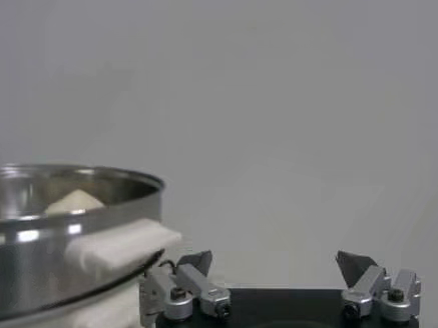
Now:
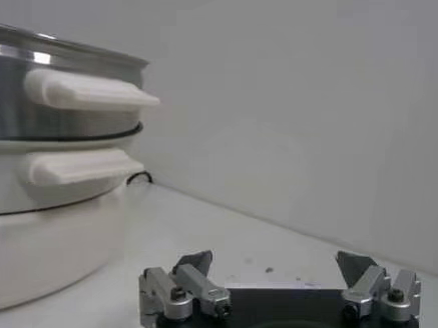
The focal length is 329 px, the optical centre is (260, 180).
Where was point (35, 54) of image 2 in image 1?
[70, 227]
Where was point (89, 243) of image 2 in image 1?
out of view
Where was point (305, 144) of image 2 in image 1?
[316, 218]
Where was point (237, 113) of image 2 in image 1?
[246, 194]
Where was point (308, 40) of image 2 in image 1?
[305, 122]
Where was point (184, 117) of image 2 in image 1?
[196, 202]
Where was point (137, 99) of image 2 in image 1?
[161, 242]
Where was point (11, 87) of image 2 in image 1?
[51, 262]
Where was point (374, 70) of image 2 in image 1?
[372, 144]
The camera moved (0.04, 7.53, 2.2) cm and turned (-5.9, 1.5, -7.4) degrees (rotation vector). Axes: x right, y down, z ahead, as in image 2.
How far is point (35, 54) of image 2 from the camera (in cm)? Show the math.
In image 1: (70, 227)
Lens distortion: small
Without the rotation = (70, 227) rotated by (5.9, -1.5, 7.4) degrees = (57, 168)
Parallax in y = 168 - 54 = 114 px
Pixels from centre = 168 - 180 = -12 px
Depth = (focal length * move down - pixels from centre * move ahead) / parallax = (329 * 7.53 - (-12) * 2.2) / 114 = (2477.37 - (-26.4)) / 114 = 2503.77 / 114 = 22.0 cm
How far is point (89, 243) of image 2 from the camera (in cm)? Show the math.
In image 1: out of view, so can't triangulate
Depth: about 30.8 cm
